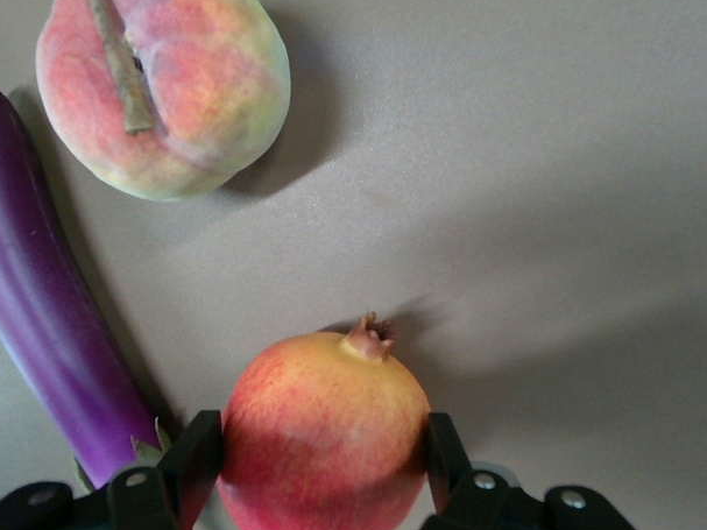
How far into the scene is the pomegranate near x=326, y=433, counting from the camera? Use m.
0.135 metres
The surface at x=375, y=301 — depth? Use m.
0.191 metres
What is the distance between the camera and the surface at x=68, y=224? Use m.
0.227 metres
Depth check: is the surface at x=564, y=513 in front of the surface at x=570, y=374 from the camera's point of view? Yes or no?
yes
Not the pixel distance, the real one: how far is the pomegranate near x=326, y=433 from the surface at x=564, y=513? Use m.
0.066 metres
Tell me which of the surface at x=305, y=312 and the surface at x=630, y=203 is more distant from the lens.
the surface at x=305, y=312
Report the depth value at the surface at x=320, y=69. Use m.
0.184 metres
The surface at x=68, y=224 to the surface at x=320, y=69, how far? Use m.
0.150 metres
